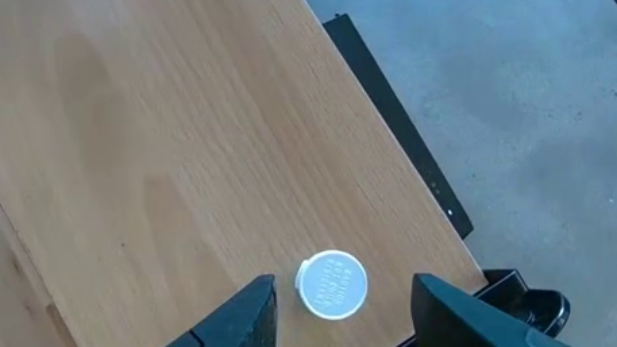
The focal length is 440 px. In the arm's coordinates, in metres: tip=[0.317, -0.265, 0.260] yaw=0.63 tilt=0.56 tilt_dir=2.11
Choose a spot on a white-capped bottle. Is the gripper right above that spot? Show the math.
White-capped bottle: pixel (332, 286)
Spot straight below the gripper: (330, 294)
Offset right in the image ≈ 0.000 m
Offset up in the image ≈ 0.002 m
Image right, in the arm's axes = (cos(yaw), sin(yaw)) = (cos(0.63), sin(0.63)) = (0.808, 0.589)
Image up, in the arm's axes = (-sin(yaw), cos(yaw)) = (-0.589, 0.808)
Move = offset right · image right + offset up · image up = 0.000 · (0.808, 0.589) + 0.002 · (-0.589, 0.808) = (-0.001, 0.002) m
Goal = tip + move = (0.317, -0.265) + (-0.001, 0.002) = (0.316, -0.263) m
Distance to move = √((-0.001)² + 0.002²) = 0.002 m
Lined up (within 0.02 m)? 0.002 < 0.02, so yes
